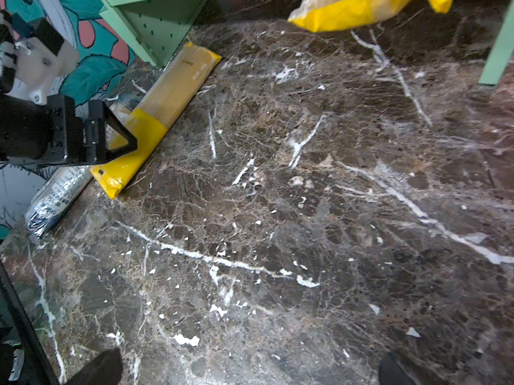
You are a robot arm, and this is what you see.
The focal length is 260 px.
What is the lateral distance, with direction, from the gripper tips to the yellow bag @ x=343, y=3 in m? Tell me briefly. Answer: 0.053 m right or so.
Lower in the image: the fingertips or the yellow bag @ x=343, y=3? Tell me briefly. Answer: In the image, the fingertips appear lower than the yellow bag @ x=343, y=3.
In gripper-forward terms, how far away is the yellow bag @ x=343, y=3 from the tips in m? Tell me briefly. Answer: 0.112 m forward.
